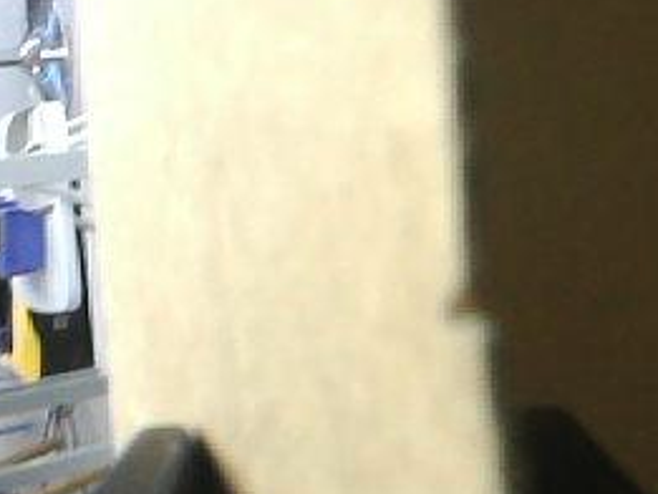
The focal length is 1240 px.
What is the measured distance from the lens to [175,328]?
0.120 m

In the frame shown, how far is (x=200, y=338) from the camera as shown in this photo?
114 millimetres

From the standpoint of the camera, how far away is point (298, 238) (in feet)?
0.312

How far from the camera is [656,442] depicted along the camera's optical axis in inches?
4.55

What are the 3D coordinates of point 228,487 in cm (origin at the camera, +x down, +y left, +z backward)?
(2.1, 0.9, -11.0)

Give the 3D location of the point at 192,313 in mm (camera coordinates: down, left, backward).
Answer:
(6, 12, -115)

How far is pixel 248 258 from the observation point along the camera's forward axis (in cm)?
10.3

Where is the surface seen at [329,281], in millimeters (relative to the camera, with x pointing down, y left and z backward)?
(2, 0, -91)

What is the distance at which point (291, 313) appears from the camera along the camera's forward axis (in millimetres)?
97

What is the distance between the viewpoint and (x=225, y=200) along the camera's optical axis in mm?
106

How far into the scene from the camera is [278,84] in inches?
3.77

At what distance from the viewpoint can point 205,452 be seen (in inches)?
4.41
